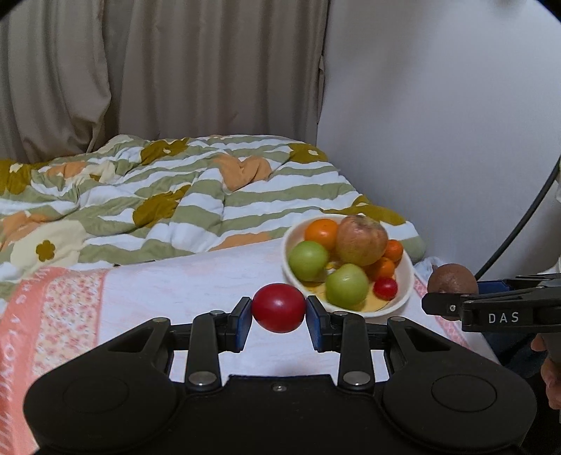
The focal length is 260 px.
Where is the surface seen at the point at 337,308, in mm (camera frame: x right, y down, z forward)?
(65, 74, 287)

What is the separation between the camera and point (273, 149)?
1.090m

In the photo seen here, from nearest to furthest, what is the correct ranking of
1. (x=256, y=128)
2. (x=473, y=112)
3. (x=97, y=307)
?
(x=97, y=307)
(x=473, y=112)
(x=256, y=128)

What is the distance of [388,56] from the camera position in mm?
756

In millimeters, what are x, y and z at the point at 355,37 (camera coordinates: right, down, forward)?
(336, -932, 868)

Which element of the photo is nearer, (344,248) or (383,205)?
(344,248)

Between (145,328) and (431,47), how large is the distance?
1.005m

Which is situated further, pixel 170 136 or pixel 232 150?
pixel 170 136

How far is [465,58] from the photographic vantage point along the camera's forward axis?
1.571ft

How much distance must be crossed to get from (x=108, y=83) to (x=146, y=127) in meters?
0.358

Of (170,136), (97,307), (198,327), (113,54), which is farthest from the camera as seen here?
(170,136)

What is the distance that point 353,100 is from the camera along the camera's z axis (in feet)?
3.352

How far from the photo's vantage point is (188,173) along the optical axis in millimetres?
873

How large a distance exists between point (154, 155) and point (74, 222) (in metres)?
0.510

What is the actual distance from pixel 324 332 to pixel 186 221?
1.940ft

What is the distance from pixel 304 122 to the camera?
1.370 m

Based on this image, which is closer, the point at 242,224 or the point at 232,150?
the point at 242,224

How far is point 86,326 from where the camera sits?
25.5cm

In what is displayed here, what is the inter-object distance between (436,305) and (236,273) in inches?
10.19

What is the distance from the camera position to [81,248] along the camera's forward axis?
0.573 meters

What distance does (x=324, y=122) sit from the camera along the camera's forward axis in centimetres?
127.8

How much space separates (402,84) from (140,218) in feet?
3.253

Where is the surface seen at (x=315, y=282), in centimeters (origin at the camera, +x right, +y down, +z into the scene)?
(4.8, 5.2, 35.3)
